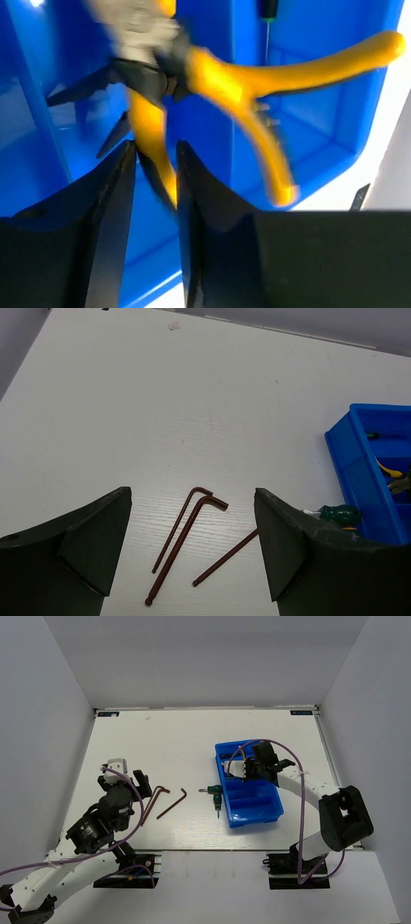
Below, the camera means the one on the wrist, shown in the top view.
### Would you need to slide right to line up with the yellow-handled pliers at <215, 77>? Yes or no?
yes

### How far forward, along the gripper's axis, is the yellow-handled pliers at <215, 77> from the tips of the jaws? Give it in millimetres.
approximately 7 millimetres

